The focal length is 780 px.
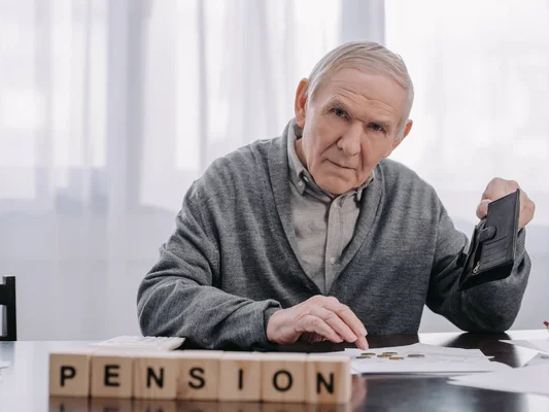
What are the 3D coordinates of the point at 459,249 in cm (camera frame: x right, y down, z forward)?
(42, 10, 176)

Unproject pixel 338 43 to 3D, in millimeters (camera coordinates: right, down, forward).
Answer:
(237, -602, 2903)

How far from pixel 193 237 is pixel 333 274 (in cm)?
31

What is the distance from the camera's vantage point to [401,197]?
179 cm

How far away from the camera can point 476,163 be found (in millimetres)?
2936

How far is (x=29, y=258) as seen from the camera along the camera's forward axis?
8.99 feet

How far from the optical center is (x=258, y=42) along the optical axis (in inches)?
112

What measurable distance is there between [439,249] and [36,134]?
5.17 ft

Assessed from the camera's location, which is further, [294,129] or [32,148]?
[32,148]

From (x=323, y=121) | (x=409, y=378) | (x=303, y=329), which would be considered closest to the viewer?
(x=409, y=378)

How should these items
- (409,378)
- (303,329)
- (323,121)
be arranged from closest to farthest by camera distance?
(409,378), (303,329), (323,121)

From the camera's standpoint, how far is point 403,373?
101 cm

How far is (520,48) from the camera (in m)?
2.98

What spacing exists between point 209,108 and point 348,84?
1.28m

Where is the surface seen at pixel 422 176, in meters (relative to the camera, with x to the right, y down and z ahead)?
(0.56, -0.11, 2.93)

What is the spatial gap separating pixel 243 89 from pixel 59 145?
681 mm

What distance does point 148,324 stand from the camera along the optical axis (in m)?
1.43

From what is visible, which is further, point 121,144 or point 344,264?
point 121,144

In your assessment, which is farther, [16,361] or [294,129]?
[294,129]

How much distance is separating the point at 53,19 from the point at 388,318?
172 centimetres

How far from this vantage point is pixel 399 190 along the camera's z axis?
70.8 inches

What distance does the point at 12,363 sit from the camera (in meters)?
1.13

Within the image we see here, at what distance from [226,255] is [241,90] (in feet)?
4.26
